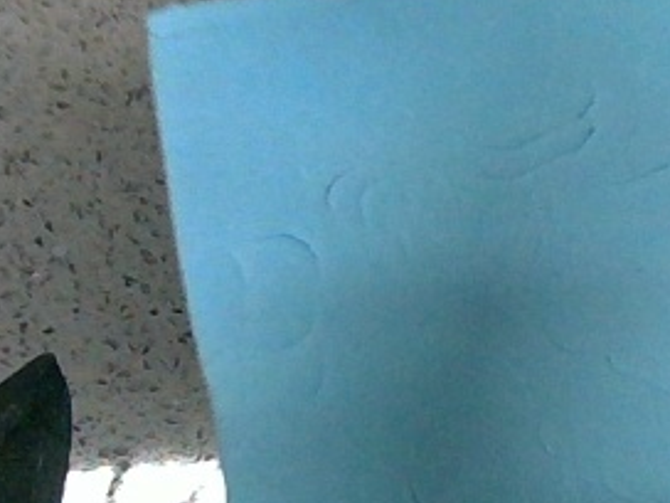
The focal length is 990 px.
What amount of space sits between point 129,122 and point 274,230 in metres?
0.129

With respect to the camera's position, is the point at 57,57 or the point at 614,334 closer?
the point at 614,334

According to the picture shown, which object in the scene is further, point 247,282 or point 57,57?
point 57,57

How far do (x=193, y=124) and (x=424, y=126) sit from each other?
0.020 meters

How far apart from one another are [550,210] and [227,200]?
0.094 ft

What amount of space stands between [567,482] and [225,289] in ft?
0.115

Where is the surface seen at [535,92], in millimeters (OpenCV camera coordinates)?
(18, -14, 88)

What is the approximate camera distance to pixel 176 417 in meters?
0.208

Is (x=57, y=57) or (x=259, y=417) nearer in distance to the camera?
(x=259, y=417)

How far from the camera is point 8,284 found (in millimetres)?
206

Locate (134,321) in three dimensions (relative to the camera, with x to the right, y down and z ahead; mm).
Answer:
(-41, 14, 207)

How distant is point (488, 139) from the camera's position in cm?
8.8

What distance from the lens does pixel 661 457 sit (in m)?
0.088

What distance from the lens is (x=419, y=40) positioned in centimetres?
8.8

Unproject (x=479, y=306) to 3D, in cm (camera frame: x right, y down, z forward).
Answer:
(1.3, 0.5, 8.7)

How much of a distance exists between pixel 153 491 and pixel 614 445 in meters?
0.139

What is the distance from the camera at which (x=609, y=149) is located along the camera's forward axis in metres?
0.088

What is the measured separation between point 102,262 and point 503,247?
135 millimetres

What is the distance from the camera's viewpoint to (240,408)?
86 mm

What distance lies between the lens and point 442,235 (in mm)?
87

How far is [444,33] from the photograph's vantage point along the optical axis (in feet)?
0.290
